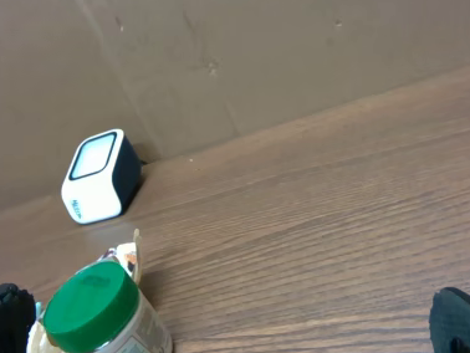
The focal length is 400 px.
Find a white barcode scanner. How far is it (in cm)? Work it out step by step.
Pixel: (100, 184)
Edge pixels: (61, 190), (139, 164)
Size in the image = √((139 - 61)² + (190 - 164)²) = 82 px
Real size ≈ 12.0 cm
Depth = focal length × real size / size in the image = 400 × 12.0 / 82 = 58.5 cm
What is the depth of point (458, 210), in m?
0.336
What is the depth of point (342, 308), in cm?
29.8
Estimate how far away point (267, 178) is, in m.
0.505
